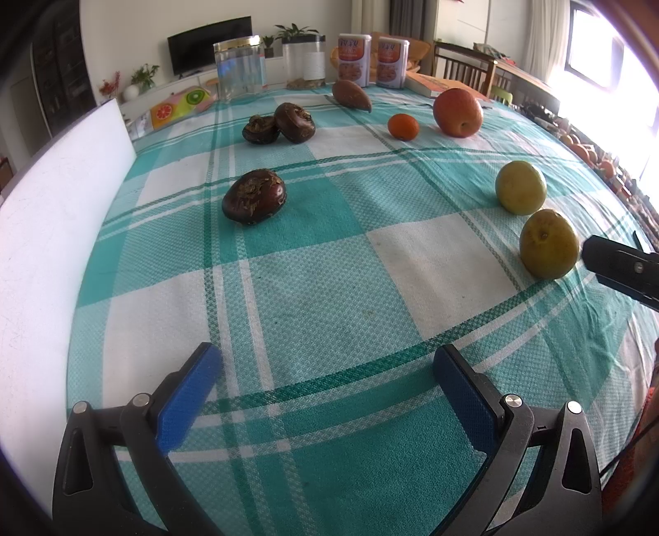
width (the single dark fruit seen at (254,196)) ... 41 mm.
